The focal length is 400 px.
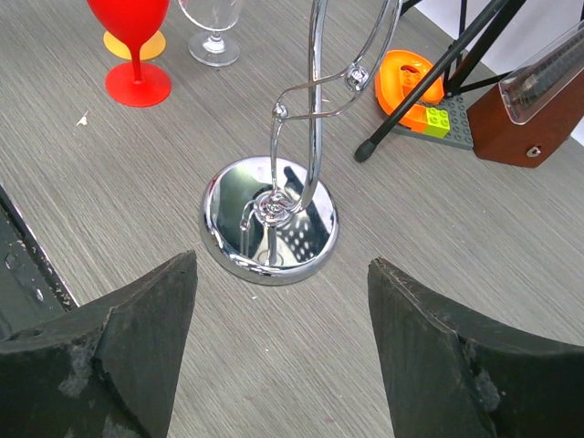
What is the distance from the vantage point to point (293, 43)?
1.903 ft

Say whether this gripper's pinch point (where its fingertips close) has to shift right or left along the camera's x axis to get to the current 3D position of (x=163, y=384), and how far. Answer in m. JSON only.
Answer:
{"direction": "left", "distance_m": 0.032}

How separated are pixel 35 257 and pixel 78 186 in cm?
8.1

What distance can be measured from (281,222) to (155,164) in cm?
15.1

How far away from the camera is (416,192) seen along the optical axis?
49.3 cm

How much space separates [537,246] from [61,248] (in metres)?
0.54

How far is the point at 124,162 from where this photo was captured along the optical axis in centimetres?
41.5

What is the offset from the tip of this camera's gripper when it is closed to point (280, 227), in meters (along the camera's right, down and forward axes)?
(-0.007, -0.009, 0.250)

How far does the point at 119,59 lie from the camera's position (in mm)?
484

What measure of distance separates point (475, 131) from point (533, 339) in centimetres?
55.0

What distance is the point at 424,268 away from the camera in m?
0.44

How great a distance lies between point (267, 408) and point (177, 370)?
0.23 meters

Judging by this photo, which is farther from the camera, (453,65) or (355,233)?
(453,65)

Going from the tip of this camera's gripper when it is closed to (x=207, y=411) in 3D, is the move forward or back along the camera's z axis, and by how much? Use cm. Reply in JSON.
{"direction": "forward", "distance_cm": 17.0}

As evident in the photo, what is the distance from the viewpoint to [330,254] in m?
0.41

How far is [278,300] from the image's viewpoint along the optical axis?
0.38 m

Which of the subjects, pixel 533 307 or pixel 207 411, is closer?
pixel 207 411

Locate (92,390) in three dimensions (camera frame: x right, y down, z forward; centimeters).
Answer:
(-3.7, 3.1, 7.1)

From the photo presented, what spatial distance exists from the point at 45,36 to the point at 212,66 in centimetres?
20.2

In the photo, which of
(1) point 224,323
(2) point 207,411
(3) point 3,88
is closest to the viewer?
(2) point 207,411

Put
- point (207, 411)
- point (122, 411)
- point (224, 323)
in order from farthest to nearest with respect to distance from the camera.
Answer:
point (224, 323) > point (207, 411) > point (122, 411)

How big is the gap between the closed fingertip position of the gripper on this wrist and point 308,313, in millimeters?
245

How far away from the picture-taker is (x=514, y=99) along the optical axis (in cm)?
51.4

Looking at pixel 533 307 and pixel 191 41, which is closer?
pixel 533 307

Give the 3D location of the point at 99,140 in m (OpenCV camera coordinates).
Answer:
(-0.208, -0.085, 0.421)

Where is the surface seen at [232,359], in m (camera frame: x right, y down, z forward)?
(-0.052, 0.123, 0.344)

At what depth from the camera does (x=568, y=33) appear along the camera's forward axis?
0.46 m
